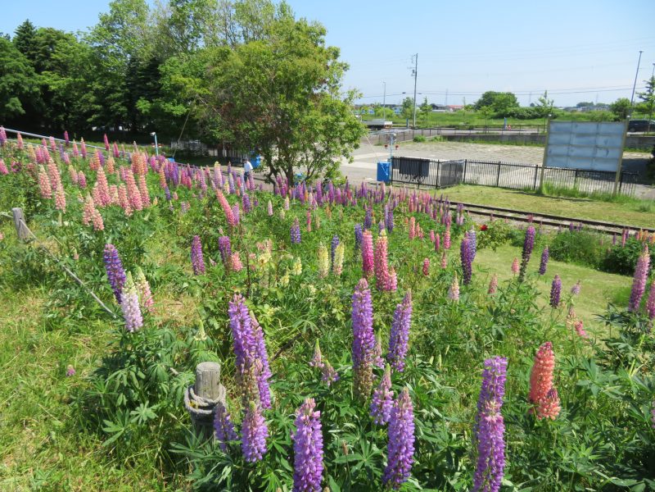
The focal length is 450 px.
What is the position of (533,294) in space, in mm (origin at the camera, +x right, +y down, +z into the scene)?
(2432, 575, 5273)

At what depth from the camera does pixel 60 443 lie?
325 cm

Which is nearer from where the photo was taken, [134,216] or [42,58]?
[134,216]

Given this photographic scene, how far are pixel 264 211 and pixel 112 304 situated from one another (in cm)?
427

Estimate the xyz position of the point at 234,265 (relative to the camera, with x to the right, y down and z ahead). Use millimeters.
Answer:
(-969, 201, 4656)

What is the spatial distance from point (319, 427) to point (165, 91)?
37.0m

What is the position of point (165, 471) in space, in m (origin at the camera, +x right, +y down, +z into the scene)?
(-1.15, 1.60, 3.18)

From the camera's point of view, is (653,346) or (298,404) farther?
(653,346)

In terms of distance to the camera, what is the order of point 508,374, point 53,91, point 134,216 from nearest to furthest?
1. point 508,374
2. point 134,216
3. point 53,91

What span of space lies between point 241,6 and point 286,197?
99.5 ft

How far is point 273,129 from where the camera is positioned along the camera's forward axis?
611 inches

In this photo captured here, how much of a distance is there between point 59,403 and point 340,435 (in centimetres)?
249

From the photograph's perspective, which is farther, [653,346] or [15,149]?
[15,149]

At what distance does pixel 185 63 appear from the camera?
115 feet

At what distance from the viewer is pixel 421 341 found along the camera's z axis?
436cm

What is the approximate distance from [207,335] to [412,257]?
3.96 meters

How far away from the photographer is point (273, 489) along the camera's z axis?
2.13m

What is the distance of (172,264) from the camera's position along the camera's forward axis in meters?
5.66

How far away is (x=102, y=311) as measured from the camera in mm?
4602

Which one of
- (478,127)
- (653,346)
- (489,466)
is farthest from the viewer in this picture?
(478,127)

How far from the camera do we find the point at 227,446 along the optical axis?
2.37m

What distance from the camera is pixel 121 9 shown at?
46656mm

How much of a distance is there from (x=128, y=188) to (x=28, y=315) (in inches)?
78.5
